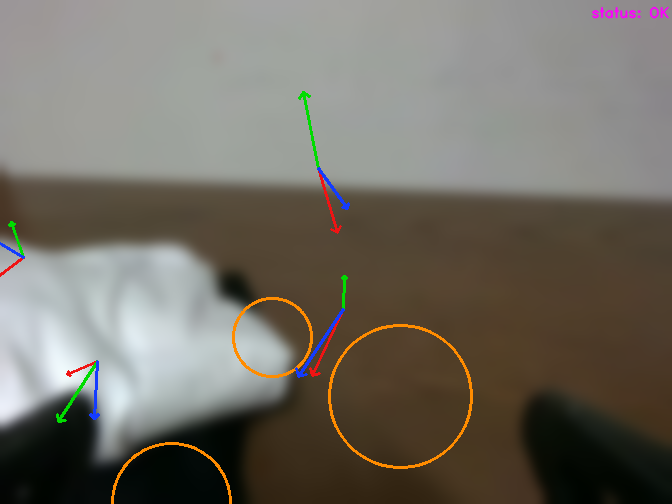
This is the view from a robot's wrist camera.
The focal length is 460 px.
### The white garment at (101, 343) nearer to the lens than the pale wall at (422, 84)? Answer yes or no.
yes

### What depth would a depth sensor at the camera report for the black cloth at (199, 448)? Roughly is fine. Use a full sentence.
The depth of the black cloth at (199, 448) is 23 centimeters.

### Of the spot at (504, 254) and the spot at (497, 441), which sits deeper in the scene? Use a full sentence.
Depth comparison of the spot at (504, 254) and the spot at (497, 441): the farther is the spot at (504, 254).

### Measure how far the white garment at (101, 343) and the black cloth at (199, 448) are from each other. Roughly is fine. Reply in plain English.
Straight-line distance, the white garment at (101, 343) to the black cloth at (199, 448): 7 centimeters.

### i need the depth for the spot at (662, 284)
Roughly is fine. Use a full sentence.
Along the camera's viewing axis, the spot at (662, 284) is 44 centimeters out.

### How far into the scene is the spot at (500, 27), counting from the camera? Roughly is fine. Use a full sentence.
Relative to the camera, the spot at (500, 27) sits at a depth of 50 centimeters.

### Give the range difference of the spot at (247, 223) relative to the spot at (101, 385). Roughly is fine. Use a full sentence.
With the spot at (101, 385) set to zero depth, the spot at (247, 223) sits at 32 centimeters.

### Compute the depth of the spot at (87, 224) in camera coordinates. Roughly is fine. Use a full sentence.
The camera is separated from the spot at (87, 224) by 53 centimeters.

